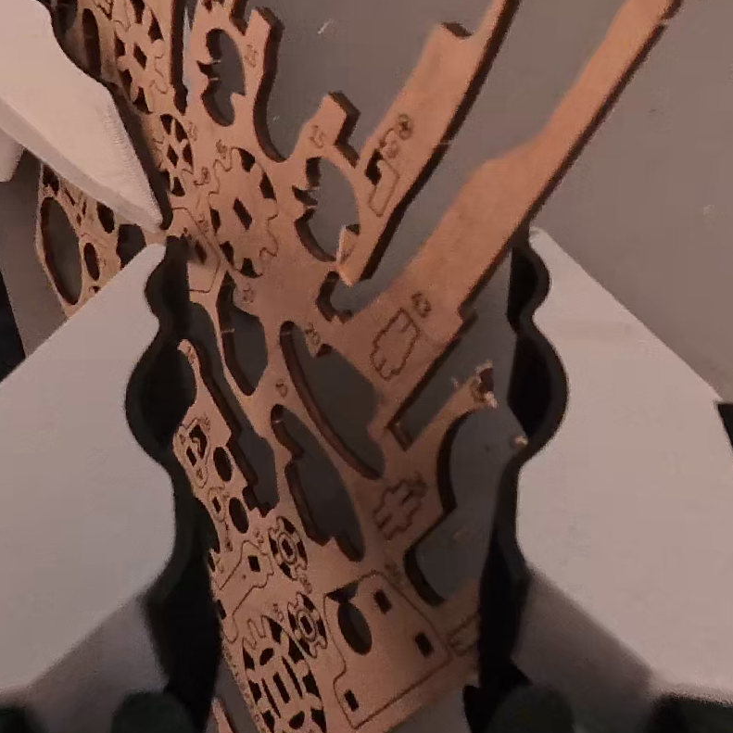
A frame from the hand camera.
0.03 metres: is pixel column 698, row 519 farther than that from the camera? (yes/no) Yes.
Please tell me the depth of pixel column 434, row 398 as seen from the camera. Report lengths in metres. Depth: 0.172 metres.
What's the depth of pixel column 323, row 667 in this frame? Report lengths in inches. Depth: 6.2 inches.
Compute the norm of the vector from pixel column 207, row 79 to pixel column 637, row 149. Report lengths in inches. I get 3.8 inches.
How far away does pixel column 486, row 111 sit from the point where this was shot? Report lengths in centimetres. Pixel column 486, row 111 sits about 18.2 centimetres away.
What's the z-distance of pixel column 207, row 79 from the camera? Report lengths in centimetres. The depth is 12.7 centimetres.
